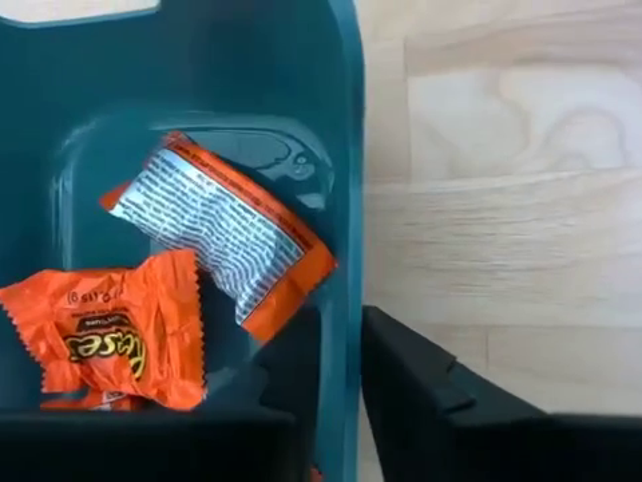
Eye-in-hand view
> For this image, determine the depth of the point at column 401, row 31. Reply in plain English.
The point at column 401, row 31 sits about 14.0 cm away.
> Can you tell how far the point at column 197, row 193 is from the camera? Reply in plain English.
It's 13.2 cm away.
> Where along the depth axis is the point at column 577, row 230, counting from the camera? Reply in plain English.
Around 13.2 cm.
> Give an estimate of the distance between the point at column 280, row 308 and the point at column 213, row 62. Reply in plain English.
Somewhere around 7.8 cm.
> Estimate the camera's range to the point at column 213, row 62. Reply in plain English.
13.0 cm or so.
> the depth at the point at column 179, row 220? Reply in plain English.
Looks like 13.3 cm.
